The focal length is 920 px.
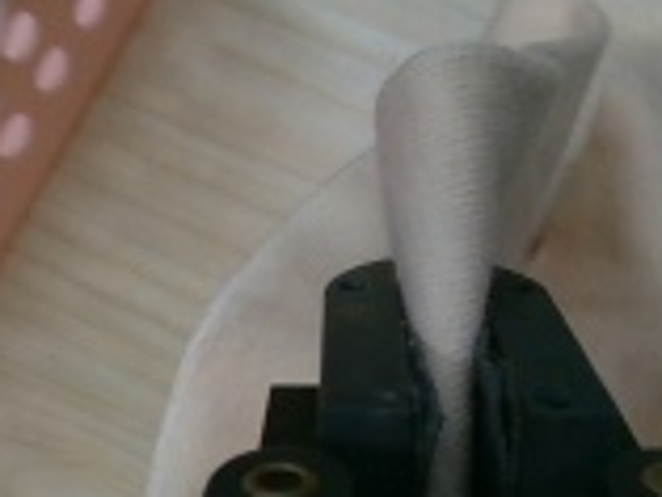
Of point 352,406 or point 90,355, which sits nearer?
point 352,406

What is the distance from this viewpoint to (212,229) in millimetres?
195

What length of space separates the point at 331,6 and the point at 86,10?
0.052 metres

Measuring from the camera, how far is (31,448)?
7.44 inches

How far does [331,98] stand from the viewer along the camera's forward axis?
0.198 metres

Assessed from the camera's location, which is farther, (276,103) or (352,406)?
(276,103)

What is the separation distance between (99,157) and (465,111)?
11.9 centimetres

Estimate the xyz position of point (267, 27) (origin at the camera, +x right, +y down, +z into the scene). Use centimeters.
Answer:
(-1.4, -4.8, 20.3)

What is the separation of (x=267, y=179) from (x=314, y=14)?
0.126 ft

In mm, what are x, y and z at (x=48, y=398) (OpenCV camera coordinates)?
(-59, 31, 191)

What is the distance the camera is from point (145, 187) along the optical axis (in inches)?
7.81

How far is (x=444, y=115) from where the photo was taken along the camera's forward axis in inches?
4.00

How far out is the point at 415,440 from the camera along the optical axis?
0.078 m

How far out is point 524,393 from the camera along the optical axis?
78 millimetres

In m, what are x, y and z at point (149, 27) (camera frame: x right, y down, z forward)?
(-0.040, -0.049, 0.206)

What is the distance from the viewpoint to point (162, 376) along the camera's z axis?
0.189 metres

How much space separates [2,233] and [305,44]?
0.249ft

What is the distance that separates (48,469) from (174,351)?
3.5 cm

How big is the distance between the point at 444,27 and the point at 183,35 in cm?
5.7

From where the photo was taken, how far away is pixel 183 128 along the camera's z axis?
200 mm
